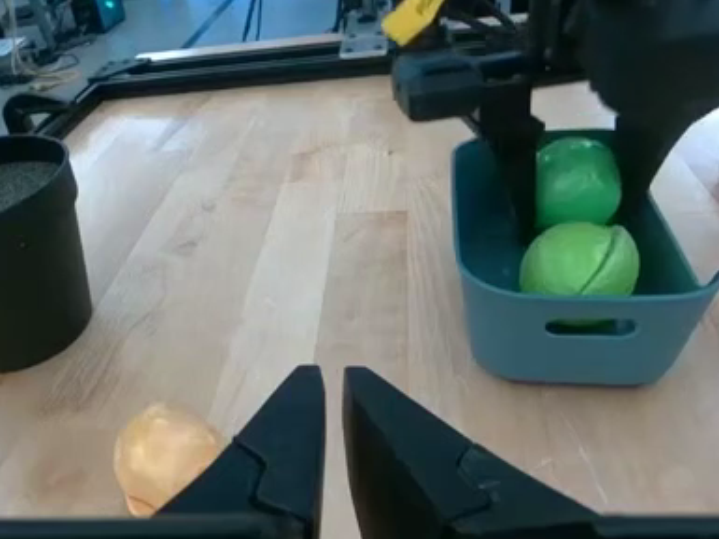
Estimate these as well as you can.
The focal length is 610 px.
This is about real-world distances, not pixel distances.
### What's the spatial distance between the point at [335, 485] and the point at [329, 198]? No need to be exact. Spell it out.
twenty-four centimetres

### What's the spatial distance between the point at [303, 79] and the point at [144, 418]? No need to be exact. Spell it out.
forty-nine centimetres

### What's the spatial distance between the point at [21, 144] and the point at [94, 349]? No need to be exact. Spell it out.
thirteen centimetres

